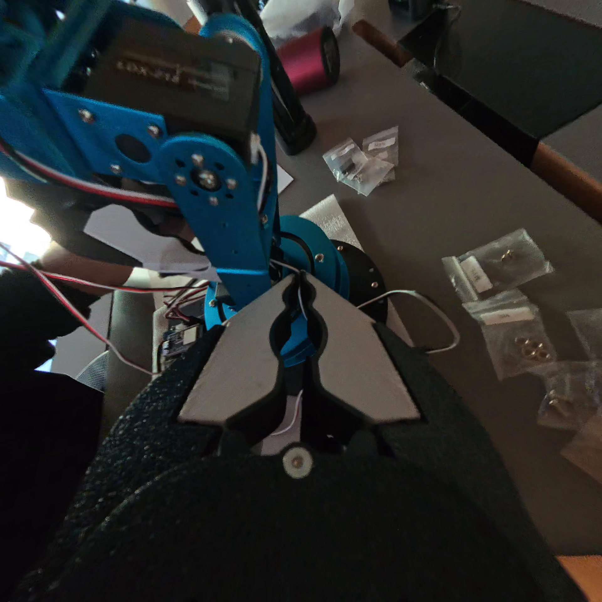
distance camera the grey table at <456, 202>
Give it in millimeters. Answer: 229 mm.
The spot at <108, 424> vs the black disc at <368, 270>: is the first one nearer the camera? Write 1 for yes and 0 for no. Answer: 0
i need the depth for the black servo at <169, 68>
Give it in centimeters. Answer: 6.8 cm.
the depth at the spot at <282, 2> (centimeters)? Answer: 40.3 cm.
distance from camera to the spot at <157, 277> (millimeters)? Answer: 371 mm.
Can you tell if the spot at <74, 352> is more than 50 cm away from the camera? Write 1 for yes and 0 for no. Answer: 1
